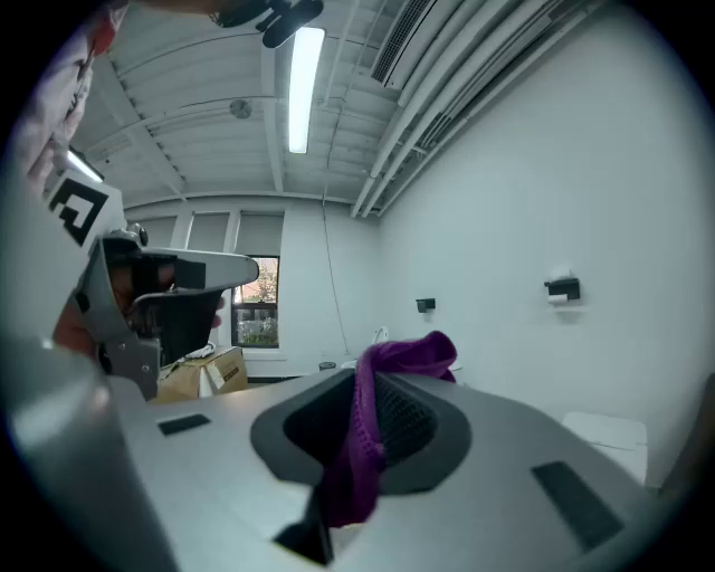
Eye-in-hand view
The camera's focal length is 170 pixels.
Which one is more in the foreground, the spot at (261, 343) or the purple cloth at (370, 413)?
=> purple cloth at (370, 413)
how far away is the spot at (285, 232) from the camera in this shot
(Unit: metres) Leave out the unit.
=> 2.315
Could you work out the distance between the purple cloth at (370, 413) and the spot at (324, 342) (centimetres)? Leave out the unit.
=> 237.9
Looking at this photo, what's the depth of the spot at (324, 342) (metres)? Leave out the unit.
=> 2.278
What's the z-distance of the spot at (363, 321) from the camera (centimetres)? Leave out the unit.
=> 249.0
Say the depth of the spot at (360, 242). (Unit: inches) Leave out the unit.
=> 104.6
